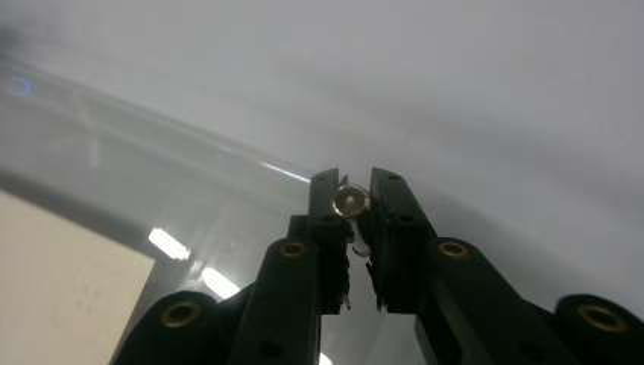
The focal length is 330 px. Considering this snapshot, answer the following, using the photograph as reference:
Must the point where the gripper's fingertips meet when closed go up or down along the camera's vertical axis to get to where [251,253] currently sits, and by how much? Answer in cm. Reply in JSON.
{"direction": "down", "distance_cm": 2.5}

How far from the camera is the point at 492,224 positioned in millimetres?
135

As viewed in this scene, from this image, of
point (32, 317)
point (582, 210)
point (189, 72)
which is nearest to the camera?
point (582, 210)

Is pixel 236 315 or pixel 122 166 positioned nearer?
pixel 236 315

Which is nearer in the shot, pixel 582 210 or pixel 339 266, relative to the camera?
pixel 339 266

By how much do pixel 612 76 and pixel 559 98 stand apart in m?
0.026

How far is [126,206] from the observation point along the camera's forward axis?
169mm

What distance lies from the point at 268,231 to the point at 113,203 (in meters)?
0.088

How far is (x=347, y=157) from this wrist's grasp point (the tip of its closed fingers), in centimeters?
5.0

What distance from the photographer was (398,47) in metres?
0.178

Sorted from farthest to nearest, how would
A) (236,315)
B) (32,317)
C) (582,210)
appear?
(32,317)
(582,210)
(236,315)

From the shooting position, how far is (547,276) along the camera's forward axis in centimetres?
12.5

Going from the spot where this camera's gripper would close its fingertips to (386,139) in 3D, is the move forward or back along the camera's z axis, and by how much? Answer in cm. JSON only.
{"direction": "forward", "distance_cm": 4.6}

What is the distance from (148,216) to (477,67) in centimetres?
18.1

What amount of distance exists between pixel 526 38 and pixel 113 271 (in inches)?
9.19

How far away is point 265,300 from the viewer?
0.053 m

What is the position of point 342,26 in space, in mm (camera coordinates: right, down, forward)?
(12, -90, 191)

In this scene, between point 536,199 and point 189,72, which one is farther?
point 189,72

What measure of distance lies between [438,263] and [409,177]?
0.298 ft

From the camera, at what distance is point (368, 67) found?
0.580ft

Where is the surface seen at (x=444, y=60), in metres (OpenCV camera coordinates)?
(0.063, -0.063, 0.170)

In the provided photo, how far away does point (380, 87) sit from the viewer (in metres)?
0.170

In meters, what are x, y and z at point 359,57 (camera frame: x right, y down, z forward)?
(0.021, -0.068, 0.181)

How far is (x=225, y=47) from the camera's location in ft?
0.662

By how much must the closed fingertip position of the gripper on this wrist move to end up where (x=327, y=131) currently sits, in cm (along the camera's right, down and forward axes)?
(-0.6, -3.2, 5.3)

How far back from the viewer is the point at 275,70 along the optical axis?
0.187m

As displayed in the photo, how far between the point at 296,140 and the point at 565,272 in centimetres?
12.6
